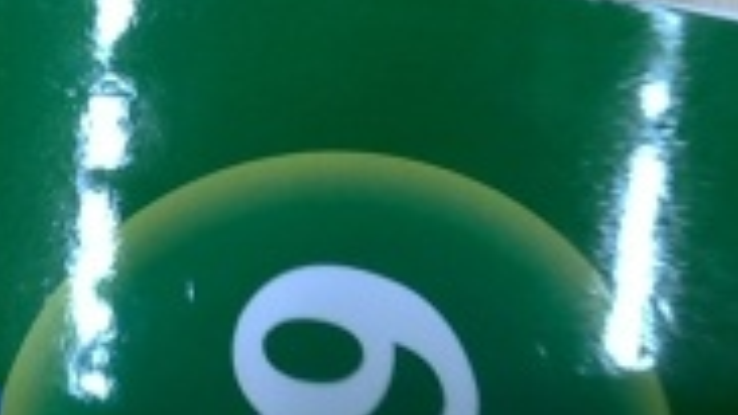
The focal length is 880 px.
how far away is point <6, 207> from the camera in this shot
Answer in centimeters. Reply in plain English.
It's roughly 6.8cm from the lens.

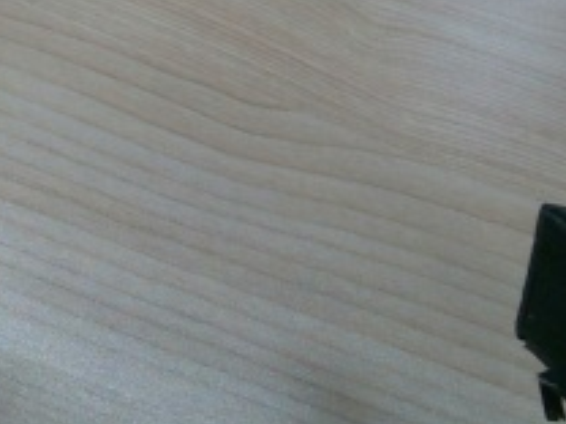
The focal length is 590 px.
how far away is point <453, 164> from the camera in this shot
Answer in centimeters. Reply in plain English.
It's roughly 18.3cm from the lens.

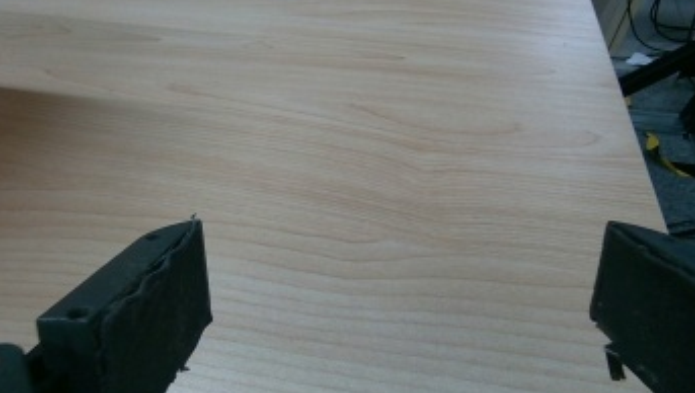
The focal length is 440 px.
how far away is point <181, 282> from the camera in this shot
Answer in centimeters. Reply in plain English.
It's roughly 8.3cm from the lens.

